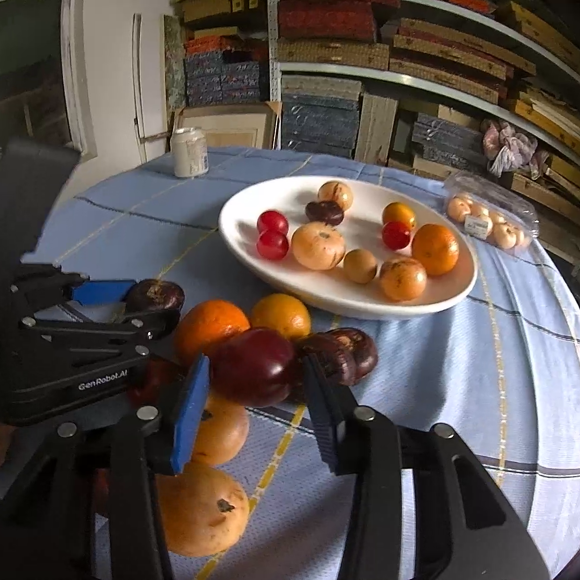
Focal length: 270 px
The width of the red cherry tomato located at (272, 244) is 1.1 inches.
Taking depth into account, the small red tomato located at (272, 220) and the red cherry tomato located at (272, 244) are 1.5 inches apart.
